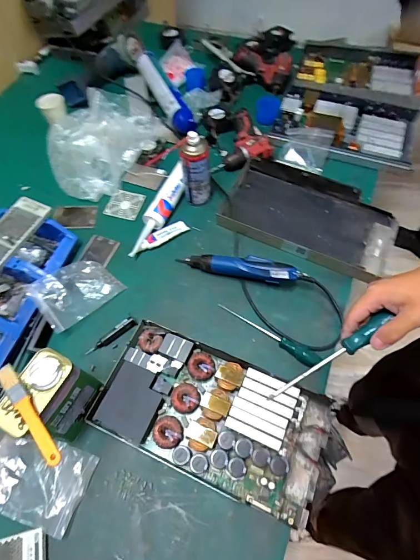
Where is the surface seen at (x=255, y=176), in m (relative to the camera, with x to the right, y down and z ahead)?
(0.122, -0.275, 0.883)

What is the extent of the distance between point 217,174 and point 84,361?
0.567 metres

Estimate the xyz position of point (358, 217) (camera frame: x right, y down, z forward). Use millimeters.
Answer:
(361, -152, 808)

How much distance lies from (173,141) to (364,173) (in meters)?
0.531

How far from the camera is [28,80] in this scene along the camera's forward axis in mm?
1093

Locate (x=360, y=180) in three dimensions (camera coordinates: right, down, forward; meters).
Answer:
(0.405, -0.267, 0.893)

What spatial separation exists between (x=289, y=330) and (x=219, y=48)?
0.938 meters

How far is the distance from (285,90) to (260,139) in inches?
11.54

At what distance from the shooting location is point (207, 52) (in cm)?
107.9

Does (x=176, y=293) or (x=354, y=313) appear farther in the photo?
(x=176, y=293)

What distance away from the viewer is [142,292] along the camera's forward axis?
2.370 ft

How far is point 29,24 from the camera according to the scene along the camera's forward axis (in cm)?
105.1

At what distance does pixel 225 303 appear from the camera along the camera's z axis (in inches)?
27.93

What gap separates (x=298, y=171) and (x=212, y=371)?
530mm

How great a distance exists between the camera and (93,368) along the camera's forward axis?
0.652m

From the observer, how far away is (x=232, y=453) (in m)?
0.561

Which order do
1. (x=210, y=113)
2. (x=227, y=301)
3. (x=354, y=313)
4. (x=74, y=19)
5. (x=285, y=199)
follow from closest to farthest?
(x=354, y=313), (x=227, y=301), (x=285, y=199), (x=210, y=113), (x=74, y=19)

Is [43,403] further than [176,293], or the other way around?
[176,293]

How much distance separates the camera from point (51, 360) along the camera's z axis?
48.0cm

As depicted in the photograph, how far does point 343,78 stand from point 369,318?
0.902 metres

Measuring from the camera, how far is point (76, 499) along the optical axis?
1.776 feet

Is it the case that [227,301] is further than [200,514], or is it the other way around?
[227,301]

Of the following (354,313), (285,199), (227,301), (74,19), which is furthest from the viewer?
(74,19)
